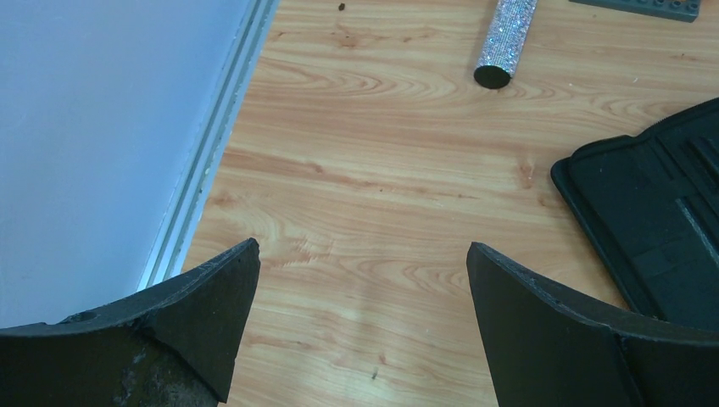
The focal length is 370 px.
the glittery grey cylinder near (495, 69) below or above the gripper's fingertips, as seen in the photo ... above
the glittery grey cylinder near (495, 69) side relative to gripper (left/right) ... right
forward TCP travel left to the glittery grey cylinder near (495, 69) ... 25.9 centimeters
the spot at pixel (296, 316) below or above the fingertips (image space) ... below
